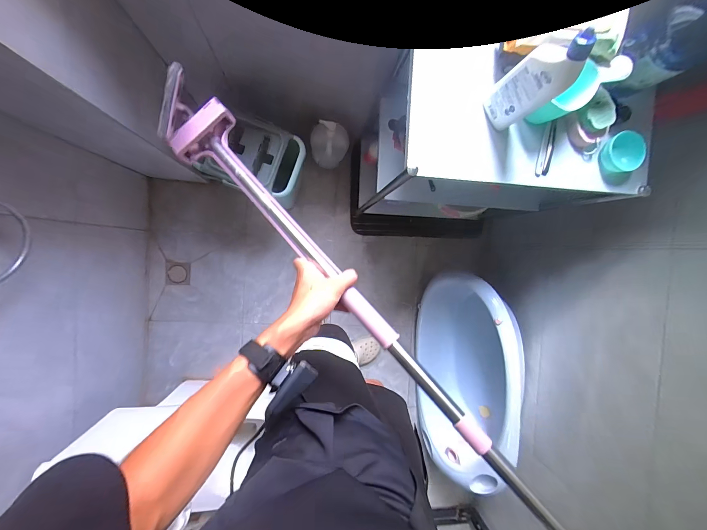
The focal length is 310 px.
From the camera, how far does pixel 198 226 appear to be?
4.419 ft

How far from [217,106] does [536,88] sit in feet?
1.861

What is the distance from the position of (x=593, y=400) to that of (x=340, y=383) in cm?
91.6

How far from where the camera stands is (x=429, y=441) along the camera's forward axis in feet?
4.551

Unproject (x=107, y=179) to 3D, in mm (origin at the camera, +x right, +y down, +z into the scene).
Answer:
(-831, -287, 1036)

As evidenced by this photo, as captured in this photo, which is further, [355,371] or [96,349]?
[96,349]

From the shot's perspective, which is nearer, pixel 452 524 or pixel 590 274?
pixel 590 274

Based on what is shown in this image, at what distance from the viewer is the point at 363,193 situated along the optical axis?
4.514 ft

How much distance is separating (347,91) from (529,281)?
1.009 m

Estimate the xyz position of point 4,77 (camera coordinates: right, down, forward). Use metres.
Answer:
(-0.731, -0.393, 0.643)

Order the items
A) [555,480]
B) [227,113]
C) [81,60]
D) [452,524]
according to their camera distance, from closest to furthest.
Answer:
1. [227,113]
2. [81,60]
3. [555,480]
4. [452,524]

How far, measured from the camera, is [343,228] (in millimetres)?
1449

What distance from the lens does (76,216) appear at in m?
0.932

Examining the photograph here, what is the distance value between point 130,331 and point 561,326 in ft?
5.394

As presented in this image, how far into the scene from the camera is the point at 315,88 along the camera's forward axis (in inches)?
42.25

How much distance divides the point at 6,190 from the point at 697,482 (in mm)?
1802

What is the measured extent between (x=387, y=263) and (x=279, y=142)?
0.755 meters

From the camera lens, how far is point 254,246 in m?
1.379

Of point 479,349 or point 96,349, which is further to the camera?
point 479,349

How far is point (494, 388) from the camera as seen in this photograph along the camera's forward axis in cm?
132.0

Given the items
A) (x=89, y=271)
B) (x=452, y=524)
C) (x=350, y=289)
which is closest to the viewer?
(x=350, y=289)

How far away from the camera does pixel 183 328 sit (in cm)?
136.1

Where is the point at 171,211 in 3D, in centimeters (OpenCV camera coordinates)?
(-78.1, -23.1, 131.8)
